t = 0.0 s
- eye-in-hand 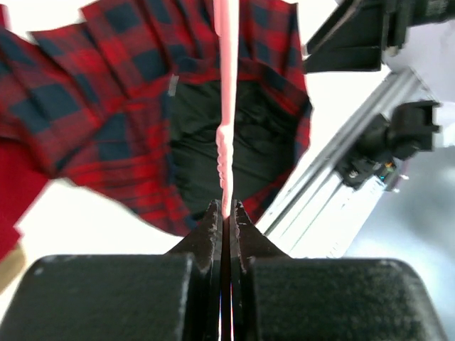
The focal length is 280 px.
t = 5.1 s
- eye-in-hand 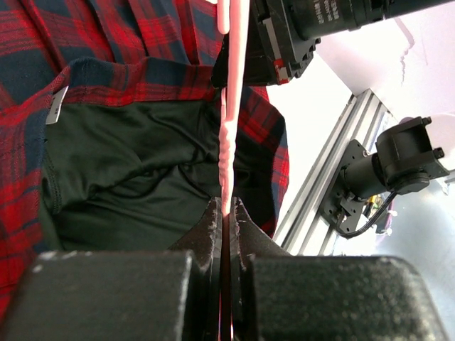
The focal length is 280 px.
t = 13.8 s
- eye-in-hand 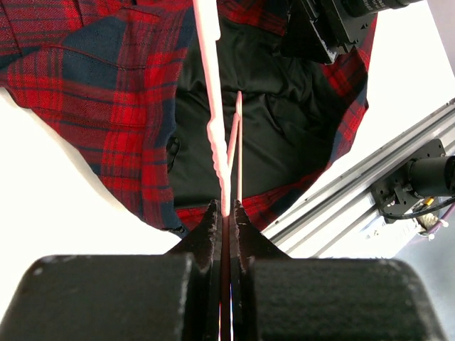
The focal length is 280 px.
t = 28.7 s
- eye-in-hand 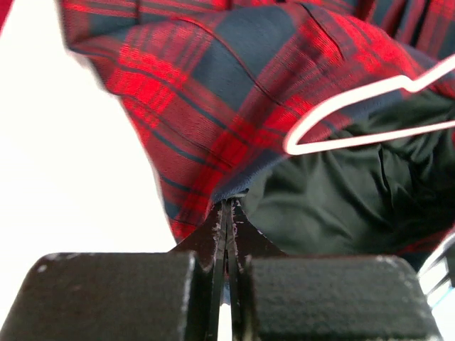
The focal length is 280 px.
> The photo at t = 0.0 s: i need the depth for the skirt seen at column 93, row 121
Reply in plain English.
Approximately 14.3 in.
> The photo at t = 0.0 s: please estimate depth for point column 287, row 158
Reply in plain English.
I'd say 18.9 in.
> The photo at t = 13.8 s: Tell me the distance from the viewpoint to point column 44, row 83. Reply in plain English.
The depth is 9.0 in.
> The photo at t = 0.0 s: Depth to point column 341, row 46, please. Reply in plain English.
It's 11.1 in away.
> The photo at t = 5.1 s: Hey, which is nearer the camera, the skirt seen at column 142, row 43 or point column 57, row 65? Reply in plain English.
Point column 57, row 65, by the look of it.
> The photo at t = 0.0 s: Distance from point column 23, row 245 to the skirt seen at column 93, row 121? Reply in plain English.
They're about 7.0 in apart.
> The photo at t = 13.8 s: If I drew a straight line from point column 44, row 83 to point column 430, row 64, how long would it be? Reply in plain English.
25.2 in or so.
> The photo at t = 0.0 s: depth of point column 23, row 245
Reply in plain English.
That's 13.5 in.
